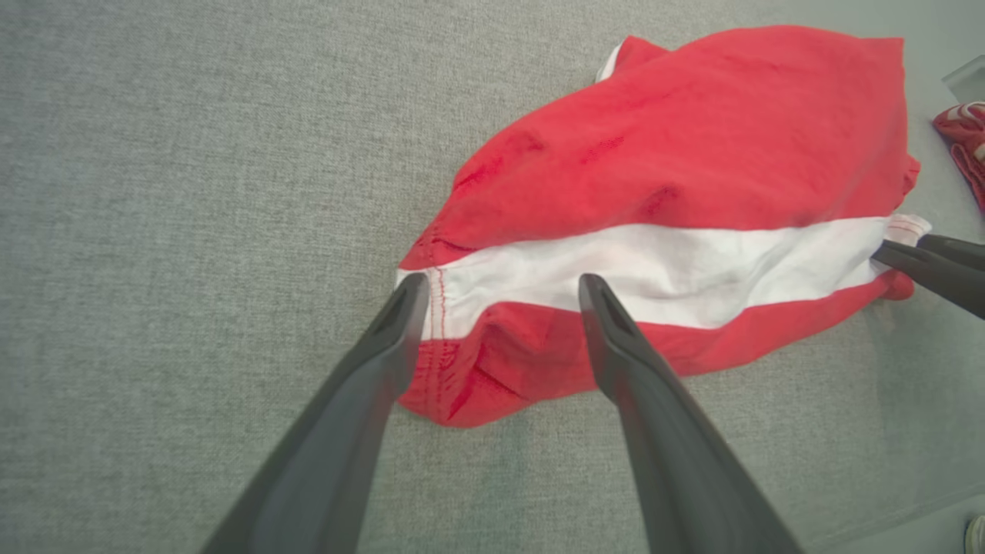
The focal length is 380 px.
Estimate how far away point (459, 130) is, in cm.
16.1
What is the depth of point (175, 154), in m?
0.13
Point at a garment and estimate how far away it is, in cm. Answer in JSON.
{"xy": [706, 179], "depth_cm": 12.2}
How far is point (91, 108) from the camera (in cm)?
12.2
